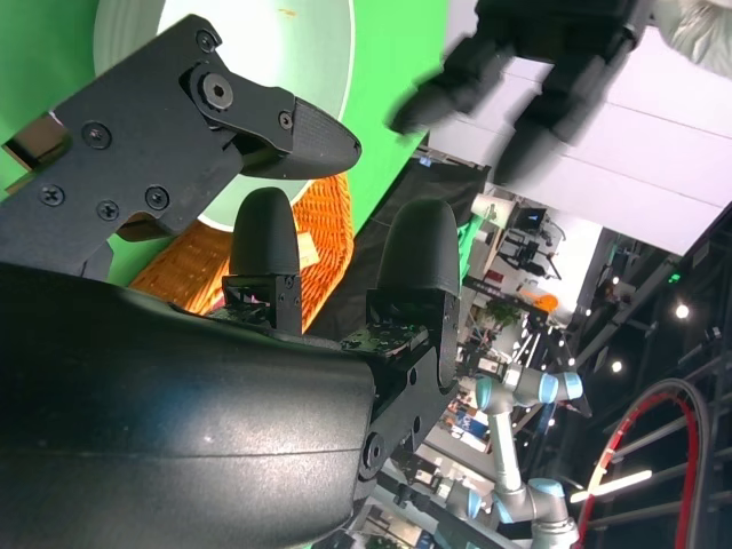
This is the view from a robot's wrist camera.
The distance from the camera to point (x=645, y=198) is 2.19 meters.
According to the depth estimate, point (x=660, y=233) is 2.30 meters from the camera.
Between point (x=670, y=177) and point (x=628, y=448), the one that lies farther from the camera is point (x=628, y=448).
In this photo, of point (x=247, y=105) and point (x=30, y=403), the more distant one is point (x=247, y=105).
